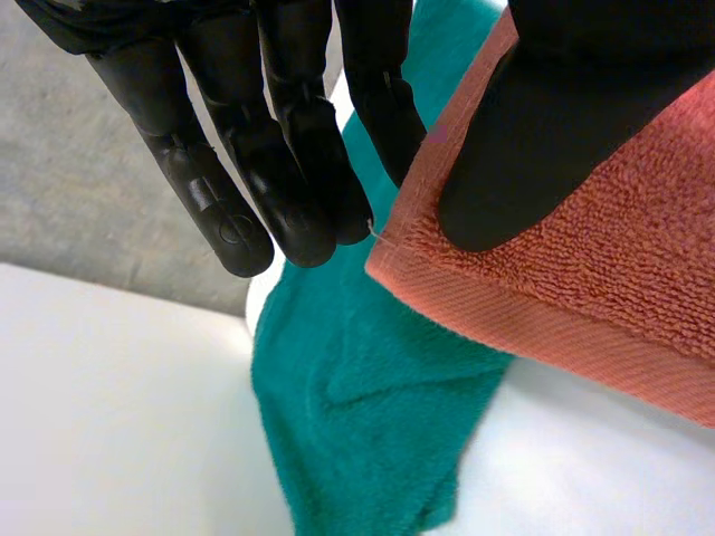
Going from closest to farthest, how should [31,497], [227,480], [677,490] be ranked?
[677,490]
[31,497]
[227,480]

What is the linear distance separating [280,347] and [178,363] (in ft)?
0.349

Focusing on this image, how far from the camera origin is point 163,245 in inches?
20.44

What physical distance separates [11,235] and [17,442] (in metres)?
0.270

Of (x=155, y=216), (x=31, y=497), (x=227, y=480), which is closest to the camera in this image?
(x=31, y=497)

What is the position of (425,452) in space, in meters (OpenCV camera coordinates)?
(0.034, 0.093, 0.224)

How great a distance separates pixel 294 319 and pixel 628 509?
285 millimetres

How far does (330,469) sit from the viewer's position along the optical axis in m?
0.302

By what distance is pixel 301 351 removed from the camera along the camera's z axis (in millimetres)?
371

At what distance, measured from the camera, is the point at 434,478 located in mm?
219

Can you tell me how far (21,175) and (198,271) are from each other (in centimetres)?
20.2

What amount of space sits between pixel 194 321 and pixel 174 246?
0.094 meters

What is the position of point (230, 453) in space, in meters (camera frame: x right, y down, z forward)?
(-0.100, 0.142, 0.341)

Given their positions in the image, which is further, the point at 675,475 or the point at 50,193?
the point at 50,193

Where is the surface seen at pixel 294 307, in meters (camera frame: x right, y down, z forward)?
(-0.058, 0.033, 0.398)

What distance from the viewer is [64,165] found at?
445 mm

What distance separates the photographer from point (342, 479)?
0.940 ft

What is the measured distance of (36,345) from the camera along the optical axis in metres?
0.357

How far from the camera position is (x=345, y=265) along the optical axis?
305 mm

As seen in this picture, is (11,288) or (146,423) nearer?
(146,423)

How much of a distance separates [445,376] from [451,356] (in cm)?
1.1

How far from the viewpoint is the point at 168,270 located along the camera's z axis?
53.3 centimetres

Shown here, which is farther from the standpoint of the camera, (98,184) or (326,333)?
(98,184)
